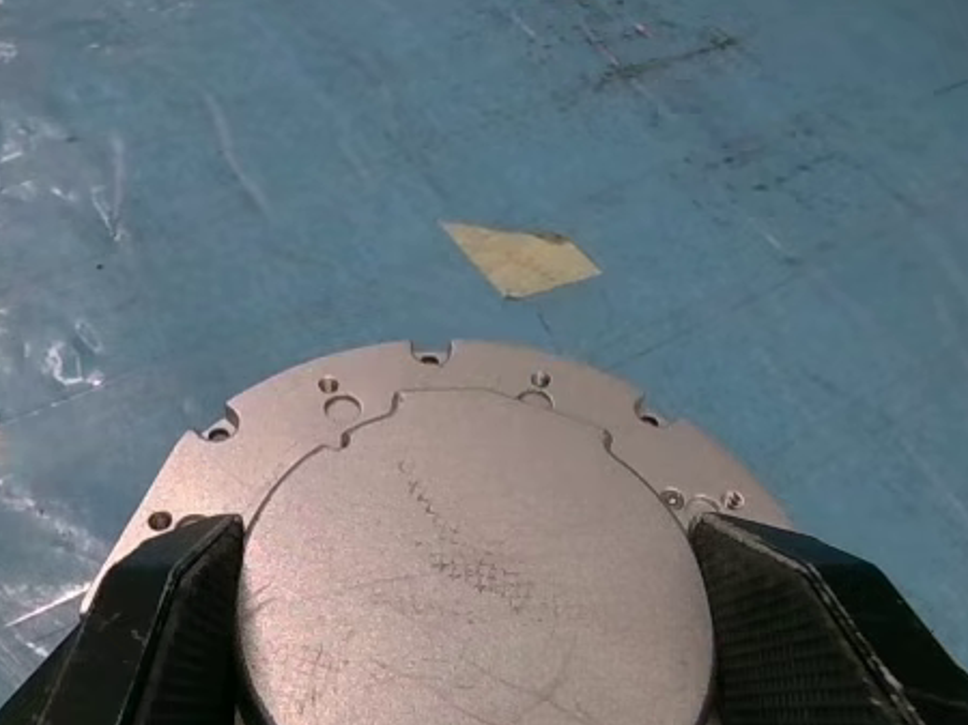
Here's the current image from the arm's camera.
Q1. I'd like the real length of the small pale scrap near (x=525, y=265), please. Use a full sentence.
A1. The actual length of the small pale scrap near (x=525, y=265) is close to 2.9cm.

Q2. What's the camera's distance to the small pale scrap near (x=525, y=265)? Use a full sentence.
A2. Looking through the camera, the small pale scrap near (x=525, y=265) is about 18.9cm away.

